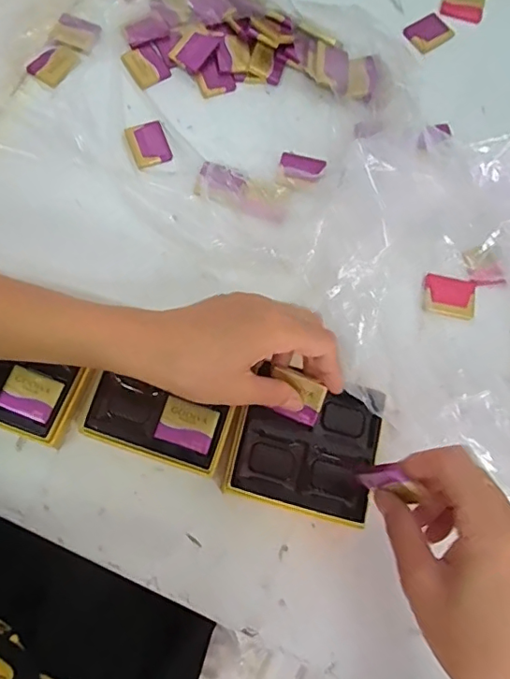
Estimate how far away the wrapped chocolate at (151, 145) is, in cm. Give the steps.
Edge pixels: (141, 124), (155, 166)
Real size ≈ 3.8 cm
Apparent size = sqrt((155 - 141)^2 + (166 - 124)^2) = 44 px
Focal length ≈ 520 px
Distance = focal length * real size / apparent size = 520 * 3.8 / 44 = 44.9 cm
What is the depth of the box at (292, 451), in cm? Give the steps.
Edge pixels: (236, 428), (375, 461)
Real size ≈ 10.1 cm
Apparent size = sqrt((375 - 236)^2 + (461 - 428)^2) = 143 px
Distance = focal length * real size / apparent size = 520 * 10.1 / 143 = 36.7 cm
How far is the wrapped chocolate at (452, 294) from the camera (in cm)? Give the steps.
Edge pixels: (423, 292), (475, 301)
Real size ≈ 4.2 cm
Apparent size = sqrt((475 - 423)^2 + (301 - 292)^2) = 53 px
Distance = focal length * real size / apparent size = 520 * 4.2 / 53 = 41.2 cm
